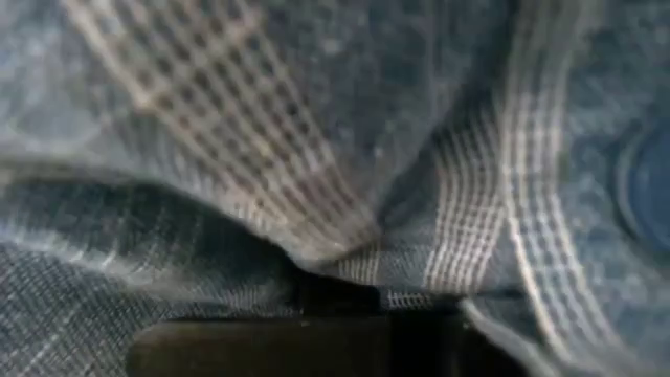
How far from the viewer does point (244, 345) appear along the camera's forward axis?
3.5 cm

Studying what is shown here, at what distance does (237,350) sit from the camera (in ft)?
0.116

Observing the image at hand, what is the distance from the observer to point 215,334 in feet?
0.114

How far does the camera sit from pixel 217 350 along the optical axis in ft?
0.116
